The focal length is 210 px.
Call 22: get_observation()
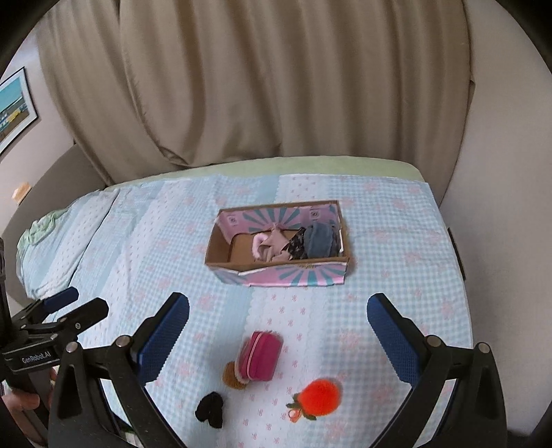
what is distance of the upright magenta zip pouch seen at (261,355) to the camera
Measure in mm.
341
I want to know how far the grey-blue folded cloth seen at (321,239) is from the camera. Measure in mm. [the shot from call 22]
467
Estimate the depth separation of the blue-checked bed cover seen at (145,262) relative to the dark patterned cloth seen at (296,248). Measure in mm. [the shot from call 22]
110
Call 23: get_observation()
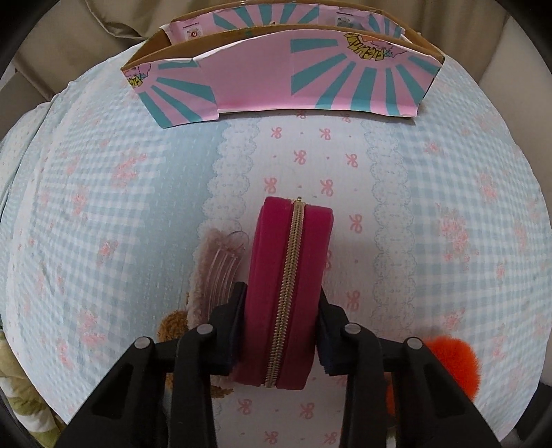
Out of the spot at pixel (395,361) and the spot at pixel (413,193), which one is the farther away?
spot at pixel (413,193)
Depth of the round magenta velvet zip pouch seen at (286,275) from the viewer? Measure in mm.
88
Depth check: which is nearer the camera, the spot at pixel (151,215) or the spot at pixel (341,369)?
spot at pixel (341,369)
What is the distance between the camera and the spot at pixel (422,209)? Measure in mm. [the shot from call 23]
151
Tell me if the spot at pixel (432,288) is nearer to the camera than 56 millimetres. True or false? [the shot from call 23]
false
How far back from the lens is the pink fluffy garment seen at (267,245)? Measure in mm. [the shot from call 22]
494
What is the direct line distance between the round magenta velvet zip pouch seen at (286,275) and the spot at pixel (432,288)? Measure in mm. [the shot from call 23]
130
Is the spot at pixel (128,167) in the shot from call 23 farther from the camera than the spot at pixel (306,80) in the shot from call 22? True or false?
false
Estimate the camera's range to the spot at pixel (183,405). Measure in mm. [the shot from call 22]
325
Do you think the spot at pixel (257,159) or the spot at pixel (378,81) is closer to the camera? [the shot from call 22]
spot at pixel (378,81)
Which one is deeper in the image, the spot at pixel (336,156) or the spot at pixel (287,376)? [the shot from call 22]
spot at pixel (336,156)
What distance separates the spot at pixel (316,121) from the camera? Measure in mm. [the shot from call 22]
732
